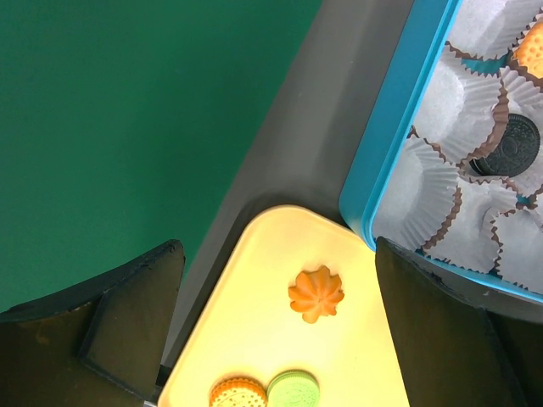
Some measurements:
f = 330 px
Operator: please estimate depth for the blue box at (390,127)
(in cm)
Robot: 19.1 cm
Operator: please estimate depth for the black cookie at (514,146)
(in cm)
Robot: 22.5 cm
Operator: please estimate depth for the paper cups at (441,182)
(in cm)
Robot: 22.4 cm
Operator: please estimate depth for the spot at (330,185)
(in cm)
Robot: 24.1 cm
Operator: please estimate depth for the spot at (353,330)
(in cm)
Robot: 27.1 cm
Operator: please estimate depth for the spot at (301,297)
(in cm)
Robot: 25.3 cm
